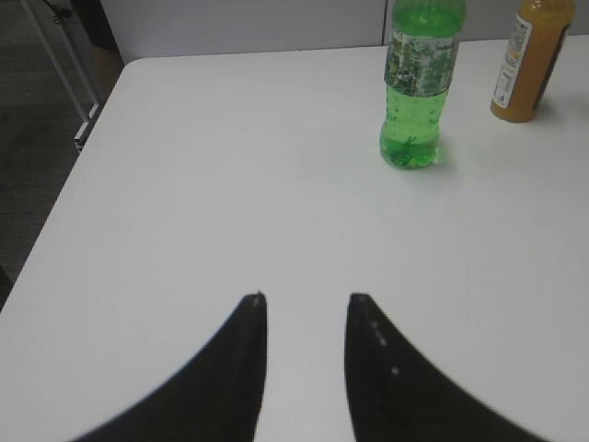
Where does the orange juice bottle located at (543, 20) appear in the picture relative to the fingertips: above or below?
Above.

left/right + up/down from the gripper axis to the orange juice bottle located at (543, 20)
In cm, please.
22.8 cm to the right, then 8.8 cm up.

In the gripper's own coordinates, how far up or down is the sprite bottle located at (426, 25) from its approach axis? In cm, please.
8.2 cm up.

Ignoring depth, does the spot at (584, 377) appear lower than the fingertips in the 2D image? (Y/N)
Y.

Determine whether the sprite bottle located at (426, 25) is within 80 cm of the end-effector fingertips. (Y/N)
Y.

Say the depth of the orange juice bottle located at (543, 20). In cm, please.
43.0 cm.

